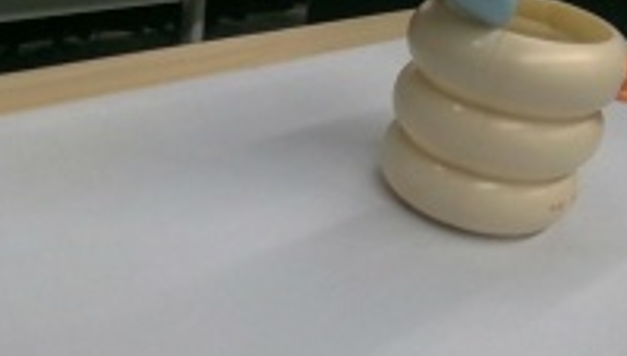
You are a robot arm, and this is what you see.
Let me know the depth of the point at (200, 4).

190.4 centimeters from the camera.

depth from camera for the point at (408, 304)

The point at (408, 304) sits about 29.4 centimeters away.

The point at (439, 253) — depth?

It's about 33.2 centimeters away.

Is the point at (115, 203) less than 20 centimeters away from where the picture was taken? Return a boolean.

False

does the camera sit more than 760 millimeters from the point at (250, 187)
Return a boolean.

False

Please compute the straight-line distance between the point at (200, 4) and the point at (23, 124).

Approximately 160.8 centimeters.

